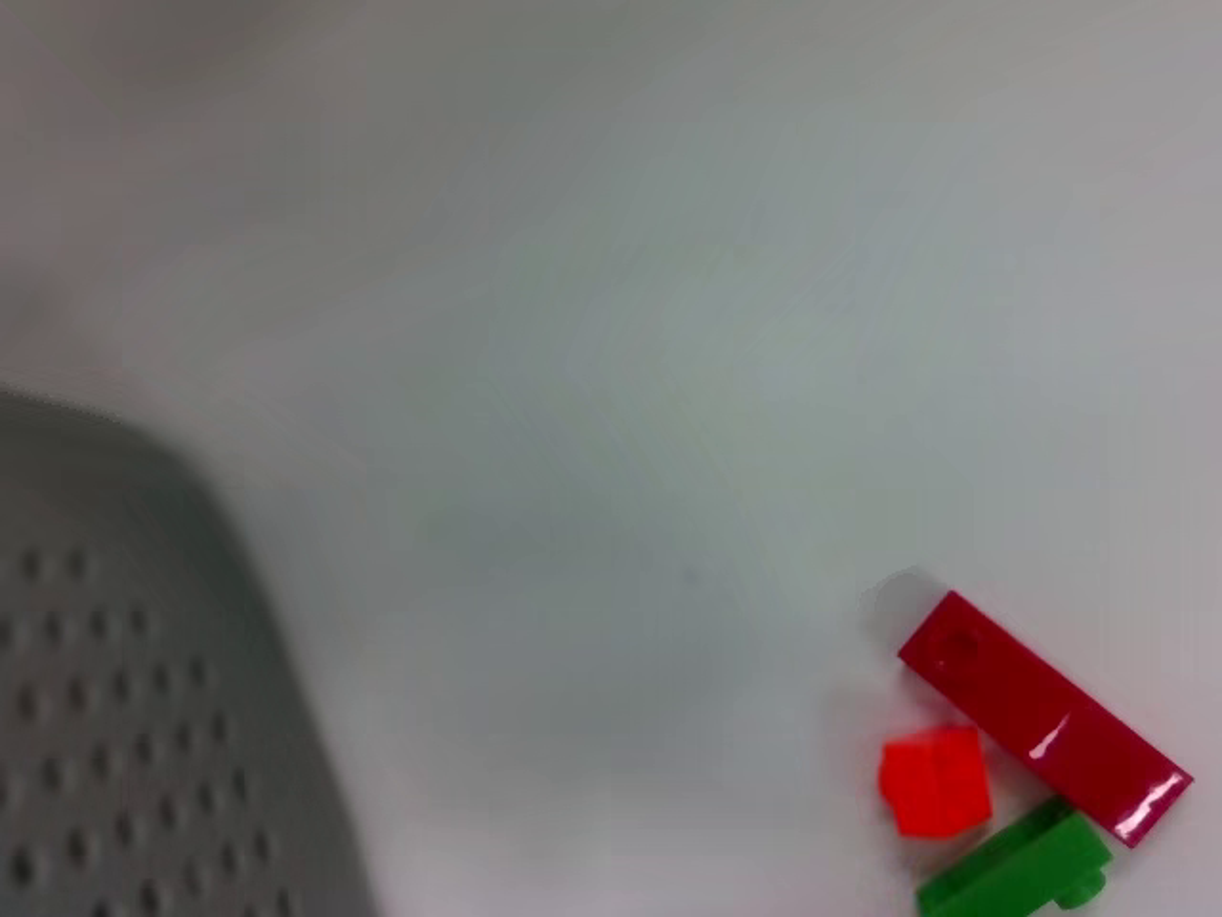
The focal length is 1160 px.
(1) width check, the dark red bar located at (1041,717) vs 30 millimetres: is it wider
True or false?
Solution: false
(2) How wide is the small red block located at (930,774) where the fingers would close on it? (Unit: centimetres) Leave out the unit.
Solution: 1.8
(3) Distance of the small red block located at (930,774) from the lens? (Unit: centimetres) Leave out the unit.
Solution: 19.5
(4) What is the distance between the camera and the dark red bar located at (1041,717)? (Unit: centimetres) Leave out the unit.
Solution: 19.4
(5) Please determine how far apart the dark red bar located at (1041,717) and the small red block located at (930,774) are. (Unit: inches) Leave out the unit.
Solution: 0.8
